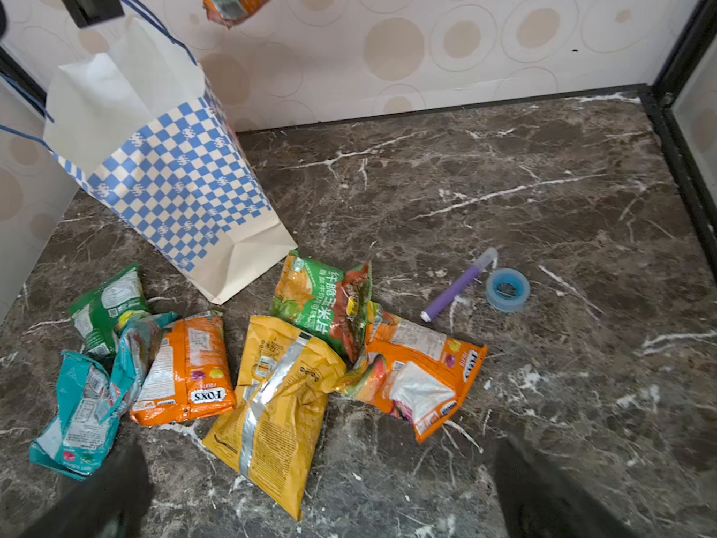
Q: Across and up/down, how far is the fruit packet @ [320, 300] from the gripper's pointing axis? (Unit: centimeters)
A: The gripper should go 0.7 centimeters left and 18.0 centimeters down.
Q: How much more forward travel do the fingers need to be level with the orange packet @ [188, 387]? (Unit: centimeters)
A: 27.9 centimeters along the approach axis.
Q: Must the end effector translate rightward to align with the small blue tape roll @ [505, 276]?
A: yep
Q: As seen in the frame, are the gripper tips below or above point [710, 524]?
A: The gripper tips appear above point [710, 524] in the frame.
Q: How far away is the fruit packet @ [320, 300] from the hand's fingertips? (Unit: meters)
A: 0.389 meters away.
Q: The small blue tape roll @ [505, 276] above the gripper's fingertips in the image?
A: Yep.
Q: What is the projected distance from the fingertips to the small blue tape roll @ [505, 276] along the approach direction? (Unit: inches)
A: Around 13.6 inches to go.
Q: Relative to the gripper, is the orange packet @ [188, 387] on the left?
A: yep
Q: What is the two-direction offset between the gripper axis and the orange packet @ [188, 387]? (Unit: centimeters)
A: Go 17.7 centimeters left and 26.2 centimeters down.
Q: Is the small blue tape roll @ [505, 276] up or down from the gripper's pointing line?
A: Go down.
